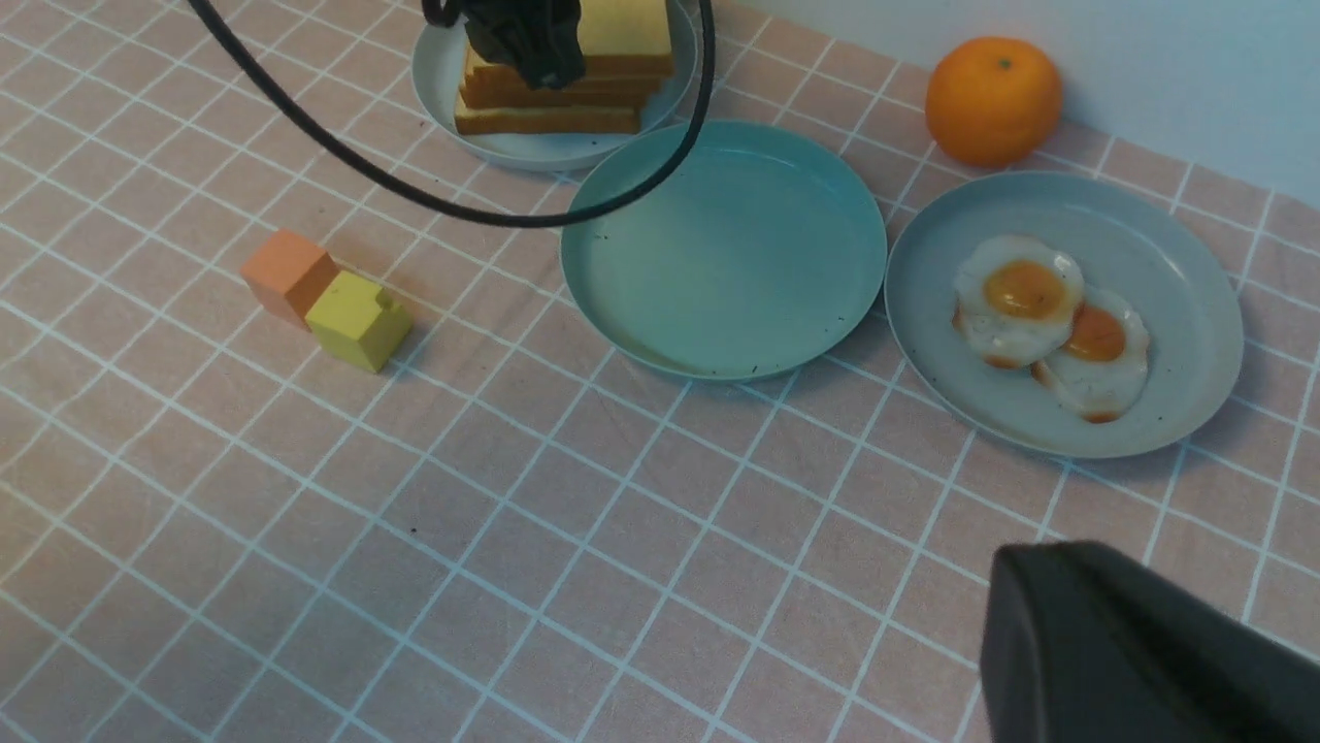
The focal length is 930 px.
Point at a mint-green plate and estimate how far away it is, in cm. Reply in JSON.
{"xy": [726, 275], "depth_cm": 54.4}
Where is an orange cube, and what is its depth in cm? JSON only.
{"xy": [291, 269], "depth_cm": 51.1}
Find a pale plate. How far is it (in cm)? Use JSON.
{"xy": [1148, 261], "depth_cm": 53.6}
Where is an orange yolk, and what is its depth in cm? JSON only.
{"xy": [1024, 290], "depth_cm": 51.4}
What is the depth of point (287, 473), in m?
0.488
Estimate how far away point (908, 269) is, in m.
0.533
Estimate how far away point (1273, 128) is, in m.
0.535
